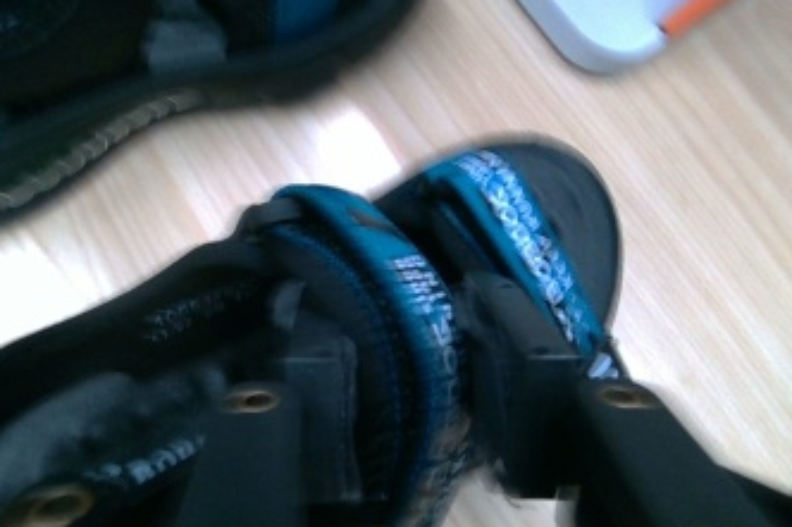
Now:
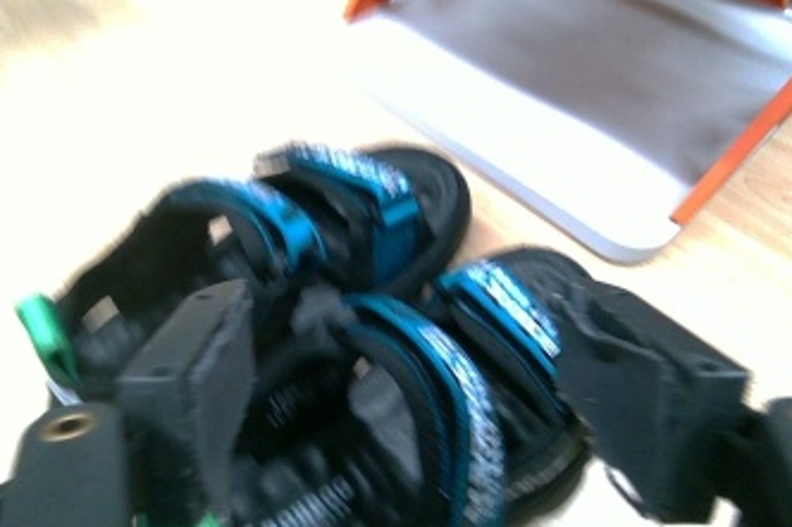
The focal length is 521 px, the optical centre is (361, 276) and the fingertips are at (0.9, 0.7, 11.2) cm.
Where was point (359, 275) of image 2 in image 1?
[252, 17]
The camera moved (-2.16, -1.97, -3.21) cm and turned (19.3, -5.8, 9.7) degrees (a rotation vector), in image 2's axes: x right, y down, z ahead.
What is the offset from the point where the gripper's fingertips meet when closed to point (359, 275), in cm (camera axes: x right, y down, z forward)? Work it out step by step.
Same point in image 1: (252, 17)
Lens distortion: small
Without the rotation = (252, 17) rotated by (-19.3, 5.8, -9.7) degrees = (290, 228)
Parallax in x = 290 - 359 = -69 px
Pixels from centre = 290 - 361 = -71 px
Depth = (focal length * move right - pixels from centre * move ahead) / parallax = (521 * (-2.16) - (-71) * (-3.21)) / (-69) = (-1125.36 - 227.91) / (-69) = -1353.27 / (-69) = 19.6 cm
Right of the camera = (x - centre x) * depth / focal length = (359 - 361) * 19.6 / 521 = -0.1 cm
Down from the camera = (y - centre y) * depth / focal length = (275 - 276) * 19.6 / 521 = 0.0 cm
From the fingertips = (right, down, depth) - fingertips = (-0.1, 0.0, 19.6) - (0.9, 0.7, 11.2) = (-1.0, -0.7, 8.4) cm
Is that point where the fingertips would close? no
